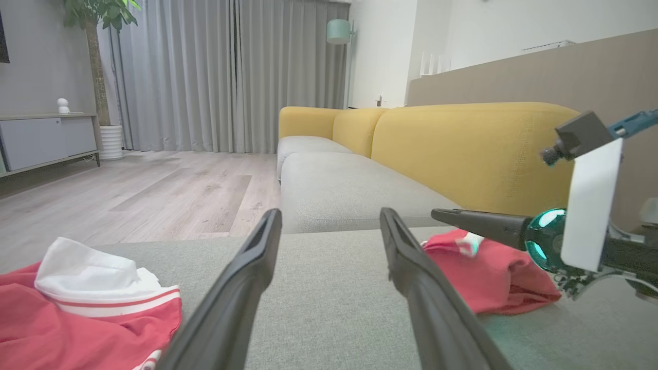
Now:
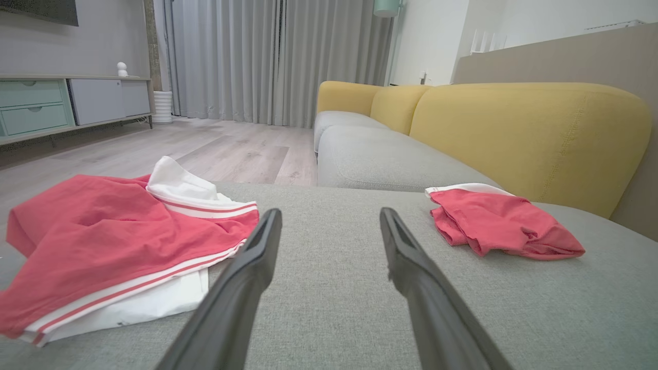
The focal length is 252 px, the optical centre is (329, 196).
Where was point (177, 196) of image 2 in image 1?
[73, 291]
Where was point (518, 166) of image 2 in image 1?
[477, 186]
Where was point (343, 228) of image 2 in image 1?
[292, 304]
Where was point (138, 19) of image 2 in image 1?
[81, 53]
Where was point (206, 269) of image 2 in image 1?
out of view
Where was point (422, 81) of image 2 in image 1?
[379, 103]
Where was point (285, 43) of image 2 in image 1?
[242, 71]
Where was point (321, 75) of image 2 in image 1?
[281, 100]
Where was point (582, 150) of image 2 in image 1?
[535, 168]
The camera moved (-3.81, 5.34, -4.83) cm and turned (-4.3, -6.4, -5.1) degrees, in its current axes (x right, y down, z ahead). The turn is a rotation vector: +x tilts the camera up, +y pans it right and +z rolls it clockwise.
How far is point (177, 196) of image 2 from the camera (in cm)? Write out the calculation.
Match in image 1: (73, 291)
Lens distortion: too large to triangulate
Estimated depth ≈ 31.6 cm
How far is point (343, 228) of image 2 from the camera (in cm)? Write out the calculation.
Match in image 1: (292, 304)
Lens distortion: small
With the camera's turn undone = (292, 304) rotated by (4.3, 6.4, 5.1) degrees = (313, 279)
Shift in y = 279 − 228 = 51 px
Pixels from centre = 279 − 196 = 83 px
Depth = (focal length × move down − pixels from centre × move ahead) / shift = (252 × 5.34 − 83 × (-4.83)) / 51 = (1345.68 − (-400.89)) / 51 = 1746.57 / 51 = 34.2 cm
